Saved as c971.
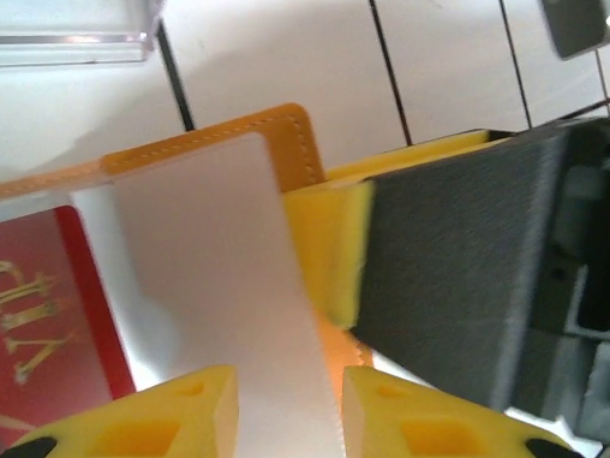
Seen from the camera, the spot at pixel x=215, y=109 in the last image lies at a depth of 0.159 m.
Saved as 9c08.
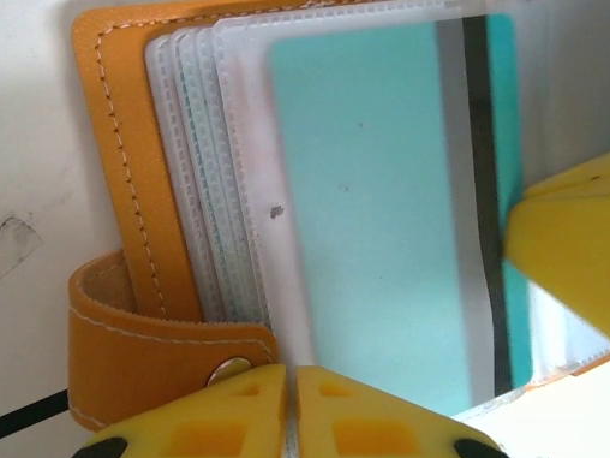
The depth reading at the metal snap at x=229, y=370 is 0.082 m.
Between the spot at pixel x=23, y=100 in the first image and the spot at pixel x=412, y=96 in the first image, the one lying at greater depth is the spot at pixel x=412, y=96 in the first image.
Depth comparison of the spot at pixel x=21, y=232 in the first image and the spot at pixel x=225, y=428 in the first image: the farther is the spot at pixel x=21, y=232 in the first image.
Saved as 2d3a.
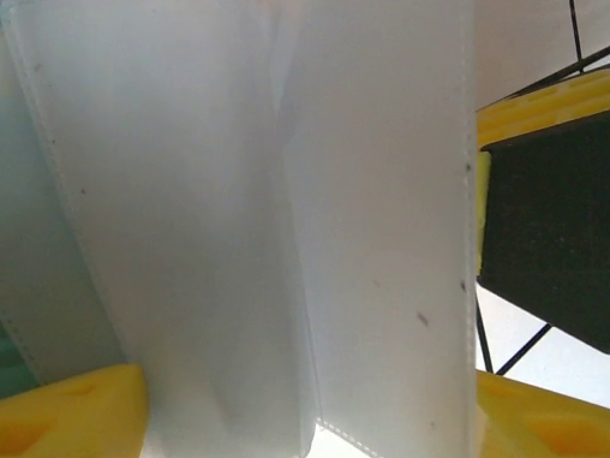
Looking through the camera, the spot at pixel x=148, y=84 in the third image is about 0.081 m away.
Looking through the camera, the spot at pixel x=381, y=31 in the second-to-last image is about 0.089 m away.
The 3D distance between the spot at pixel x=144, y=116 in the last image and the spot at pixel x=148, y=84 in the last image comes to 0.005 m.
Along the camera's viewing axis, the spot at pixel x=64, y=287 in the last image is 0.089 m out.
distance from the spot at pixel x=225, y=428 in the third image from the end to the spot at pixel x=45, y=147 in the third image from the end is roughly 0.094 m
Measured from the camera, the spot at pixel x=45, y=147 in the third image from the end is 0.128 m away.
